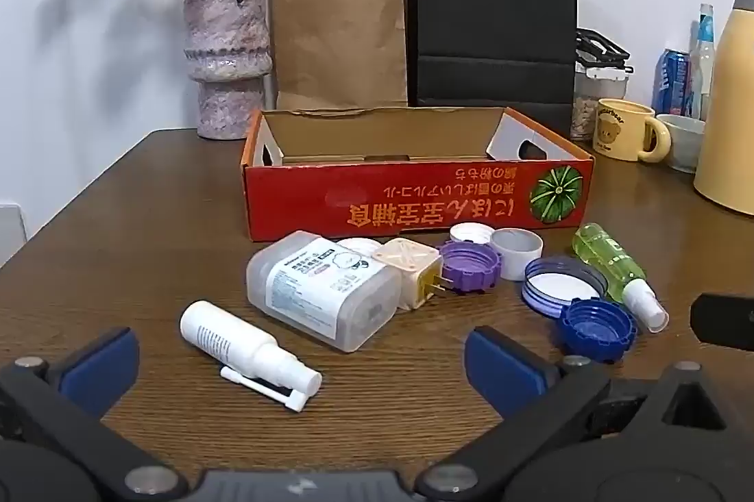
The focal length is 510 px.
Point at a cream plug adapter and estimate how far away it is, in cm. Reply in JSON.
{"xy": [410, 272], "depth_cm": 33.9}
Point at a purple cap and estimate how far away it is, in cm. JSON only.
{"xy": [469, 266], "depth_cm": 37.3}
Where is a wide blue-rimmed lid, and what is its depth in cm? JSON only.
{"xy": [564, 286], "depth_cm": 36.0}
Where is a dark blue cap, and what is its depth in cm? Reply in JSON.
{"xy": [595, 331], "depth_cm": 29.3}
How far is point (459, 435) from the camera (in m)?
0.241
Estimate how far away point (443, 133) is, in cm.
65.4
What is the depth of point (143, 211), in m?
0.529
